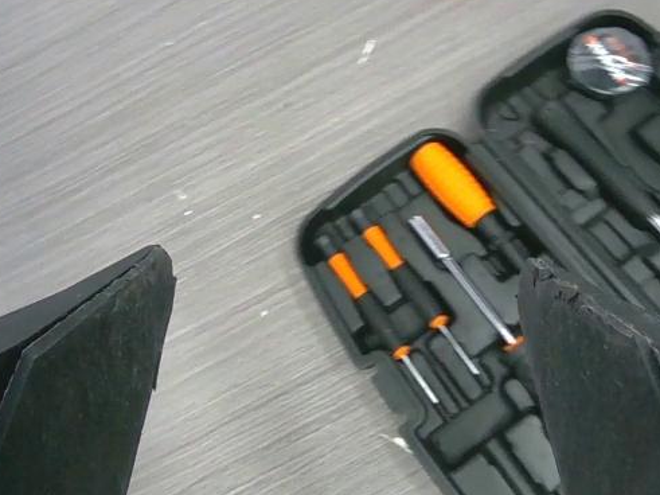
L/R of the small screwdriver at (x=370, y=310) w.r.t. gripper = Right
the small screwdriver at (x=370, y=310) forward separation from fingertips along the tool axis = 103 millimeters
